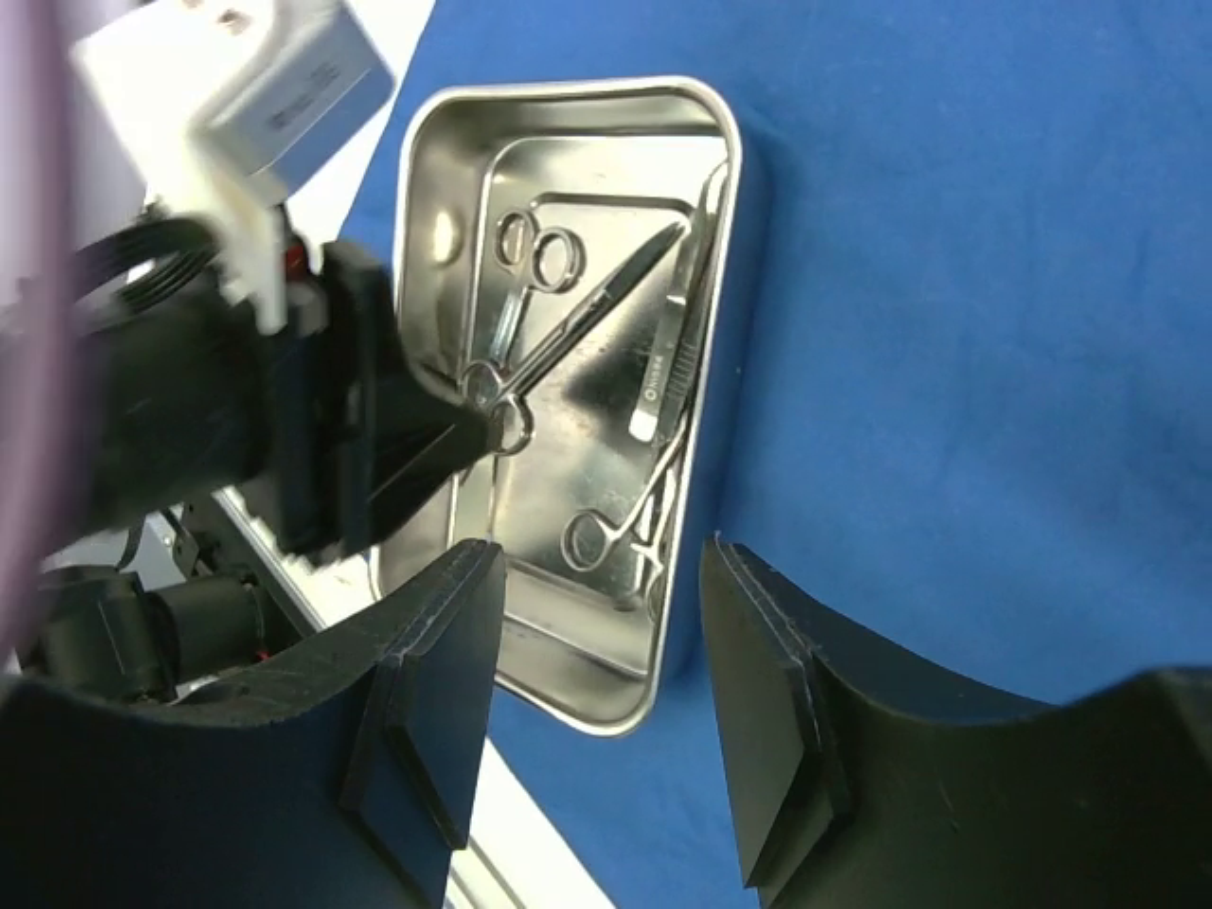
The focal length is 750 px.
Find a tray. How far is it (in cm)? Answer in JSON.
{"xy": [608, 161], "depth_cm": 30.7}
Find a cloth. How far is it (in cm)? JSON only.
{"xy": [974, 449], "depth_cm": 23.6}
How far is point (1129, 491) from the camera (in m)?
0.213
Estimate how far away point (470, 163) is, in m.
0.337
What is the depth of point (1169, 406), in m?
0.206
